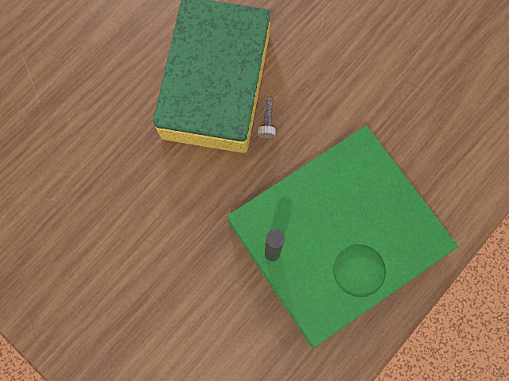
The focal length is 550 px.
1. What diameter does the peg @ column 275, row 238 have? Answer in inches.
0.4 inches
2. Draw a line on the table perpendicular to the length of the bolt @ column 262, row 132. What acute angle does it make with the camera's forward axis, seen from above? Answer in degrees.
87 deg
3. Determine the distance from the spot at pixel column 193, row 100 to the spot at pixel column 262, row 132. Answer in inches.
1.9 inches
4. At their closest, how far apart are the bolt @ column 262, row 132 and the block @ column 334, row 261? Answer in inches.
1.2 inches
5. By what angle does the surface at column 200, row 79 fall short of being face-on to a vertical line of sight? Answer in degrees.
0 deg
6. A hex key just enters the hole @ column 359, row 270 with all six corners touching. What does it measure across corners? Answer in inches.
1.2 inches
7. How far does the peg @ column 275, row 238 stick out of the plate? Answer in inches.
2.4 inches
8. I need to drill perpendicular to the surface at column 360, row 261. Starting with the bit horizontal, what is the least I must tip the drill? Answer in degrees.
90 deg
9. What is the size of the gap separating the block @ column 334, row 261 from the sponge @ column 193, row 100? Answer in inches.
1.3 inches
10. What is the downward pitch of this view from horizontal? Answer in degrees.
76 deg
